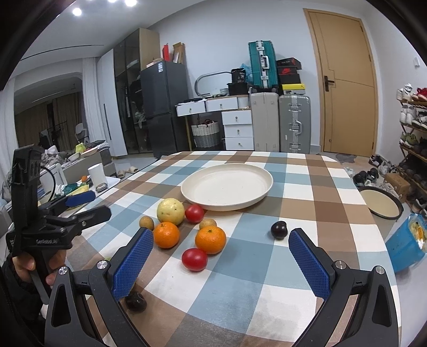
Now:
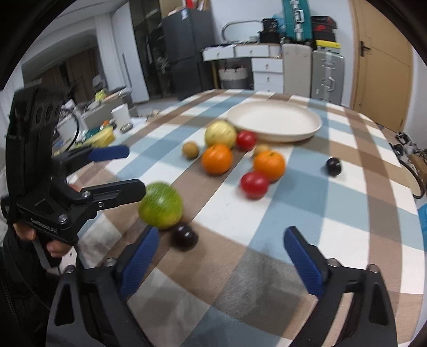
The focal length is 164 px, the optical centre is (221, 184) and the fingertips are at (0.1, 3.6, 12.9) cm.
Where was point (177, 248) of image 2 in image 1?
[129, 311]
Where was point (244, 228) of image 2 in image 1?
[185, 297]
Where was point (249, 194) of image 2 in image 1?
[189, 268]
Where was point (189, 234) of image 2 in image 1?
[139, 300]
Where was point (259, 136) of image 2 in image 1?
[207, 208]
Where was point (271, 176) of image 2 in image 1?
[211, 251]
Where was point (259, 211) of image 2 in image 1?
[199, 282]
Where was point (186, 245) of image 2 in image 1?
[137, 309]
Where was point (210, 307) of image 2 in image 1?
out of view
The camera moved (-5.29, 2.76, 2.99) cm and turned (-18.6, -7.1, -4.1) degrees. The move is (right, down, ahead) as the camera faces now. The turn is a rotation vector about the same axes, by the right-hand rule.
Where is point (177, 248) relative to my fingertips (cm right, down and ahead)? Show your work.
In image 1: (129, 311)
Lens distortion: too large to triangulate
Estimated depth: about 15.9 cm
Right of the camera: about -4.5 cm
Down from the camera: about 6.7 cm
Offset = (right, down, depth) - fingertips = (-4.5, 6.7, 15.9) - (0.1, 3.6, 12.9) = (-4.6, 3.1, 3.0) cm
If I closed now, would that point be between the fingertips? no
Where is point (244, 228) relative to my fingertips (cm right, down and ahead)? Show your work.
In image 1: (185, 297)
Lens distortion: too large to triangulate
Estimated depth: about 16.9 cm
Right of the camera: about 2.4 cm
Down from the camera: about 4.7 cm
Offset = (right, down, depth) - fingertips = (2.4, 4.7, 16.9) - (0.1, 3.6, 12.9) = (2.3, 1.1, 4.0) cm
If I closed now, would that point be between the fingertips? no
